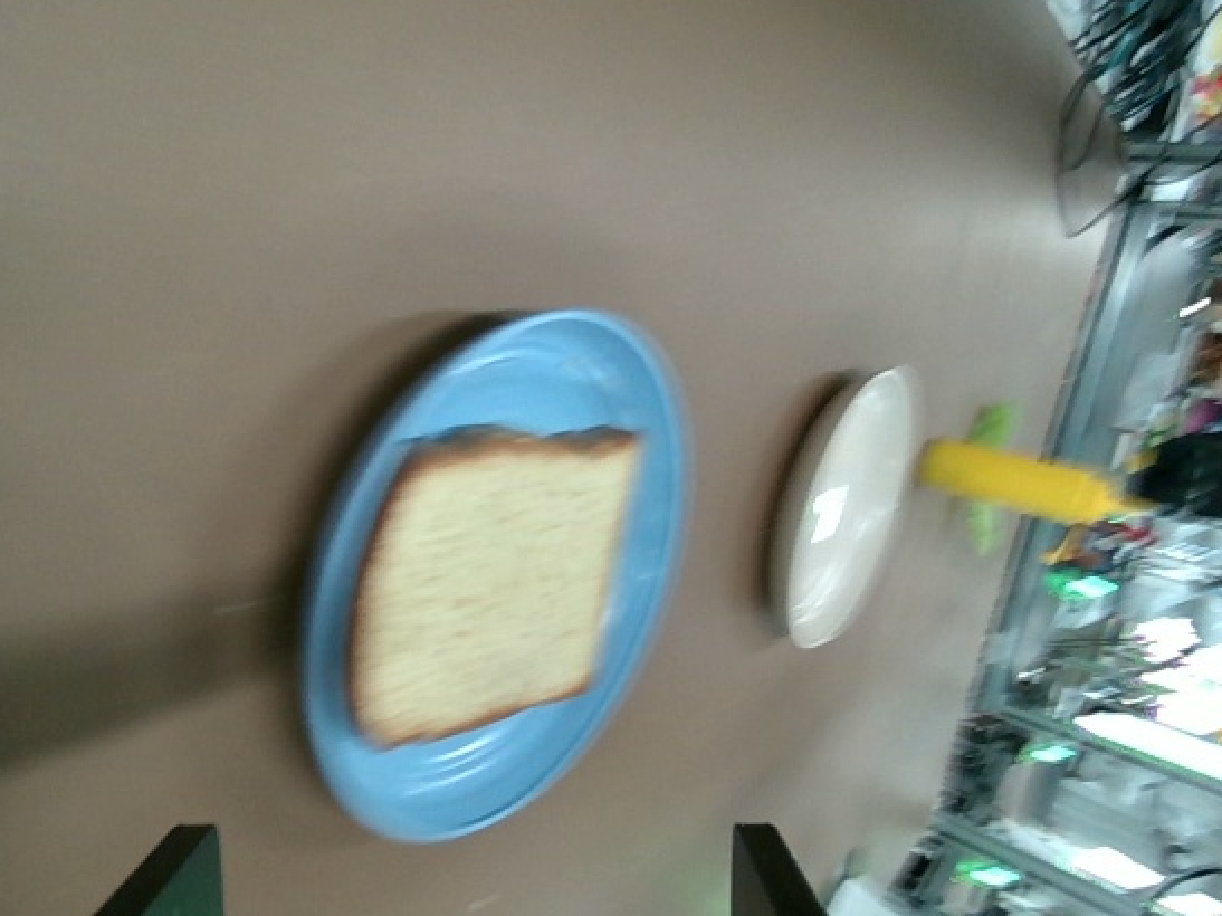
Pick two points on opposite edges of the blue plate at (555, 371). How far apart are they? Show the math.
Physical size ≈ 19.5 cm
Opposite edges: (404, 839), (580, 311)
Apparent size = √((580 − 404)² + (839 − 311)²) = 557 px
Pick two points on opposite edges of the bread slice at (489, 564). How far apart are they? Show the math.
Physical size ≈ 10.9 cm
Opposite edges: (454, 734), (516, 434)
Apparent size = √((516 − 454)² + (734 − 434)²) = 306 px
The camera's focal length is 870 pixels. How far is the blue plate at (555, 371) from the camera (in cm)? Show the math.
Distance from the camera = focal length × physical size / apparent size = 870 × 19.5 / 557 = 30.5 cm
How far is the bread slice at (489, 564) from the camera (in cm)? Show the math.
Distance from the camera = focal length × physical size / apparent size = 870 × 10.9 / 306 = 31.0 cm
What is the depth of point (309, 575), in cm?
27.1
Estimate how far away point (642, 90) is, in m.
0.33
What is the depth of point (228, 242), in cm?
21.9
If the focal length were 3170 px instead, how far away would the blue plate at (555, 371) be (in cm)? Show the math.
Distance from the camera = focal length × physical size / apparent size = 3170 × 19.5 / 557 = 111.0 cm
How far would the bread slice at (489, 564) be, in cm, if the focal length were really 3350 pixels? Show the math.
Distance from the camera = focal length × physical size / apparent size = 3350 × 10.9 / 306 = 119.3 cm
